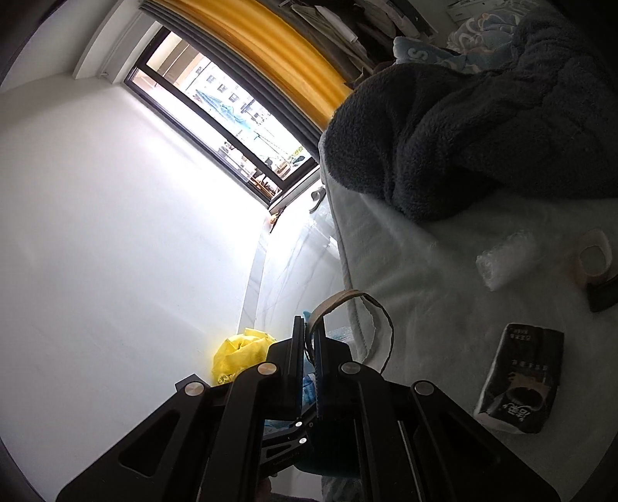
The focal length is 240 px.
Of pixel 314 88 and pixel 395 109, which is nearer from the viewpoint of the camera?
pixel 395 109

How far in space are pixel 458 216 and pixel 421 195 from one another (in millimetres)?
63

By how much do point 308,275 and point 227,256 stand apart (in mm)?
610

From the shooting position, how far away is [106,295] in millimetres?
725

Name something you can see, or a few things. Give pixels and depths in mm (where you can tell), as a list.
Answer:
- flattened tape ring (359, 309)
- white wall (115, 231): 901 mm
- black tissue pack (522, 381)

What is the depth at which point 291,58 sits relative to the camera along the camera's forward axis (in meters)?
1.270

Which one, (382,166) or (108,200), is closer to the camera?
(382,166)

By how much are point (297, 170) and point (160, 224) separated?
1.448 meters

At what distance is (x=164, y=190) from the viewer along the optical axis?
1329 mm

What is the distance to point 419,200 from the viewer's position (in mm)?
230

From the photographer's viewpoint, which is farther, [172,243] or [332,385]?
[172,243]

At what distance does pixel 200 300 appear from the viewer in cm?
114.7

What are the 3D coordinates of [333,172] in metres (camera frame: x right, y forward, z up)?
(0.037, 0.344, 0.132)

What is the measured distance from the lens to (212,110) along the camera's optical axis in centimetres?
177.3

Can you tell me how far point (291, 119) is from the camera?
1.568 meters

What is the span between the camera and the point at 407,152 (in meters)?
0.208

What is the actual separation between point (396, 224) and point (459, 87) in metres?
0.222

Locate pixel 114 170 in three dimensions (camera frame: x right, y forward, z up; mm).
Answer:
(-1210, 1023, 553)
